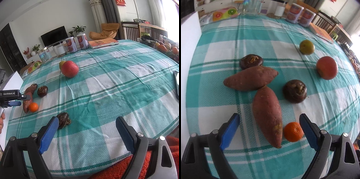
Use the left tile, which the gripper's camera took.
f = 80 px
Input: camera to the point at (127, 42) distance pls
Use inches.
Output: Around 21.6 inches.
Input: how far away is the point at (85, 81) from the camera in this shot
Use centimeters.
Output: The point at (85, 81) sits about 28.2 centimeters away.
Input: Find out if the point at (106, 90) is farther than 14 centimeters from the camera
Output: Yes
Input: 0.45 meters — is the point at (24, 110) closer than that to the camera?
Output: Yes
